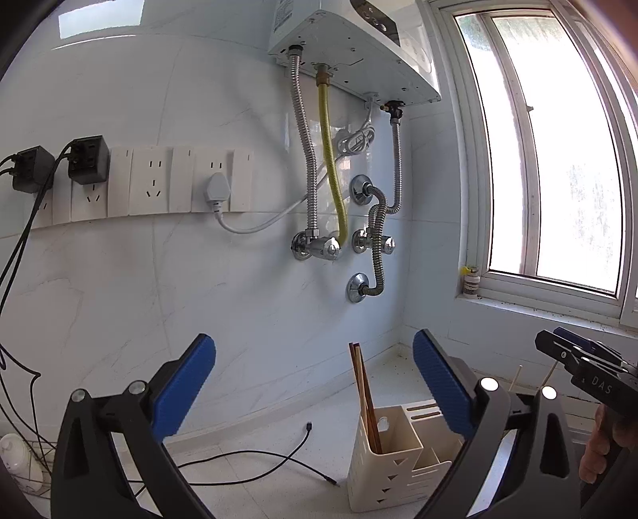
Depth estimate for the point at [200, 244], please. Measure in centimetres.
=> 31cm
Estimate depth: the point at [487, 241]. Measure in centimetres.
=> 53cm
Please tell me the depth of the point at [399, 367] as seen from the camera. Measure in centimetres.
=> 63cm
How far is the point at [337, 249] from me, looking through this camera? Measure in centimetres.
=> 37cm
Which is closest to the camera between the point at [404, 331] and the point at [481, 216]?
=> the point at [481, 216]
How far from the camera would you say the point at [242, 298] is? Measure in centimetres.
=> 36cm
How far is the point at [481, 216] to the point at [337, 249]? Measure in centimetres.
=> 46cm
Tell me how far it is between the point at [487, 241] and the point at [242, 298]. Measure in centimetres.
=> 61cm
